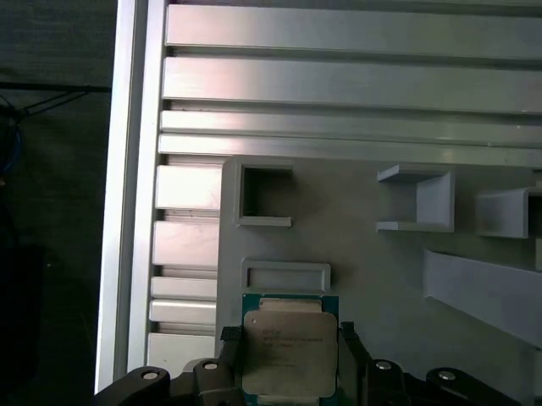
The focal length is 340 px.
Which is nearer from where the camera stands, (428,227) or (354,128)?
(428,227)

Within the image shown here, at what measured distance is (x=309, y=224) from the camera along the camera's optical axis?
23.1cm

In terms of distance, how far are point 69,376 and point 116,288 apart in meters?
1.11

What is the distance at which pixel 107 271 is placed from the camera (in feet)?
0.78

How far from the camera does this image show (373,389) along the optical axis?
98mm

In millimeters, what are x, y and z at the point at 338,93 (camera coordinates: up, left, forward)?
(81, -50, 241)

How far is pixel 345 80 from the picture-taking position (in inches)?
9.51

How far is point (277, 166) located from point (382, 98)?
4.12 inches

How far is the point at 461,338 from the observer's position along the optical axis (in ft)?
0.75

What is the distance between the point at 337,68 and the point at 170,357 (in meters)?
0.24

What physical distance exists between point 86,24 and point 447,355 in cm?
139.6

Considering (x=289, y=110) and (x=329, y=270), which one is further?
(x=289, y=110)

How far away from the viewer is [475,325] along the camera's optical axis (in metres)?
0.23

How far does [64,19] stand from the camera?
1151 millimetres

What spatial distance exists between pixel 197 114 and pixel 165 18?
7.7 centimetres

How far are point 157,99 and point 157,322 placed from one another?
16.1 centimetres

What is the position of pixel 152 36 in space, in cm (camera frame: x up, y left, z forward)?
(12.5, 8.6, 24.5)

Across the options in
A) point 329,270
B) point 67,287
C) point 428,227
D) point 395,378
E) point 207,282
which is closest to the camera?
point 395,378

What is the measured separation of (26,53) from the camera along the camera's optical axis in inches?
45.19

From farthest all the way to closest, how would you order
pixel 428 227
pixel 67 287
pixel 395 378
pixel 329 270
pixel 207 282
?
1. pixel 67 287
2. pixel 207 282
3. pixel 329 270
4. pixel 428 227
5. pixel 395 378

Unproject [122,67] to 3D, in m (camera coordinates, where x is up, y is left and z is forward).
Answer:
(0.102, 0.107, 0.244)

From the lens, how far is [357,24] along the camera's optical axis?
24.3 cm

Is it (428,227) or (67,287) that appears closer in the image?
(428,227)
